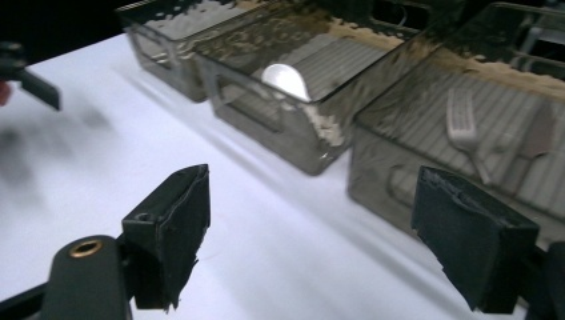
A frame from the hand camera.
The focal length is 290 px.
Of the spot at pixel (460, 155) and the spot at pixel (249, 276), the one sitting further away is the spot at pixel (460, 155).
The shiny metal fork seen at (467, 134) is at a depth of 268 millimetres.
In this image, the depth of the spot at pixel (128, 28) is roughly 367 millimetres.
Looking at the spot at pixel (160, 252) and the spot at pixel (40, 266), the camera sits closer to the spot at pixel (160, 252).
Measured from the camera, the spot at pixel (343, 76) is 356 millimetres away.
